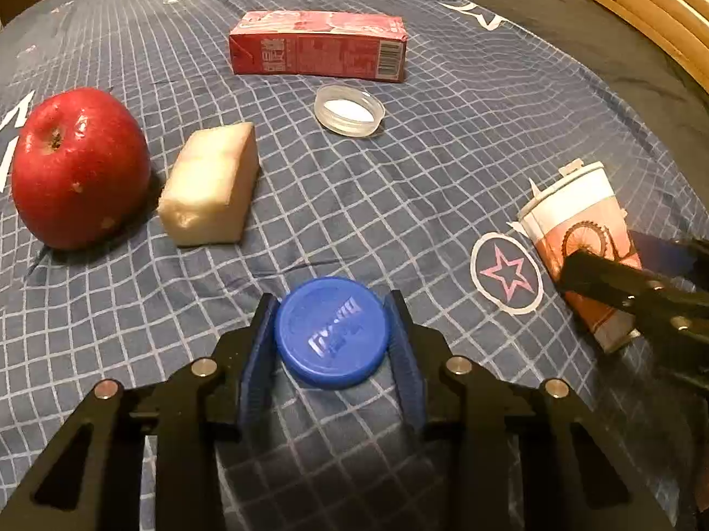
- distance from camera to the blue checked bedspread at column 439, row 169?
- Estimated at 17.0 cm.
- I'm wondering how far the red carton at column 319, row 44 is from the pale sponge block at column 213, row 191.
- 14.3 cm or so.
- Next: the red carton at column 319, row 44 or the blue bottle cap at column 331, row 331, which is closer to the camera?
- The blue bottle cap is in front.
- Give your best guess for how wide the blue bottle cap at column 331, row 331 is.
- Roughly 3.5 cm.
- how far away is the pale sponge block at column 213, row 191 from the camera in this shot
- Approximately 11.8 cm.
- Depth of the red apple at column 78, row 167 from the viewer?
- Depth: 10.7 cm.
